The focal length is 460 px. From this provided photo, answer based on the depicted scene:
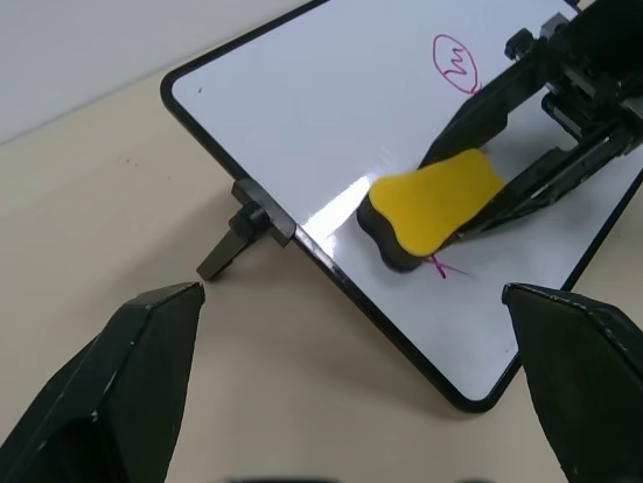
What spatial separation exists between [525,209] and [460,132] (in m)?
0.041

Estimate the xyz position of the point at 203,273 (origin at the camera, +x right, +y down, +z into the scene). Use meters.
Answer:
(-0.056, 0.015, 0.219)

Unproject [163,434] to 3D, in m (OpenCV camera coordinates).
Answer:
(-0.026, 0.032, 0.075)

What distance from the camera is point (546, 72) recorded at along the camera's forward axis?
19.4 centimetres

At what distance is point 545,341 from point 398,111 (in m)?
0.130

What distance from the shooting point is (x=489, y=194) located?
0.187m

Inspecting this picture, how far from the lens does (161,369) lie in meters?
0.075

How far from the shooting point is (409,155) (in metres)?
0.186

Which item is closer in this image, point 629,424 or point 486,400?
point 629,424

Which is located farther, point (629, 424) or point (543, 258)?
point (543, 258)

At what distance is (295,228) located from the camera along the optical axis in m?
0.159

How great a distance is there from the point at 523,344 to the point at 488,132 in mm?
129

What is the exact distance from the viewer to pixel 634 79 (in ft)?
0.593

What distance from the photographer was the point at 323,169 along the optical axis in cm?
17.5

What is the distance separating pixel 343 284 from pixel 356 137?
61 millimetres

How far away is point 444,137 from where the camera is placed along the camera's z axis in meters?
0.192

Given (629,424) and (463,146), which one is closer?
(629,424)

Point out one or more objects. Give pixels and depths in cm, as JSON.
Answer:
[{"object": "small black knob", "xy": [237, 229], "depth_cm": 15.3}]
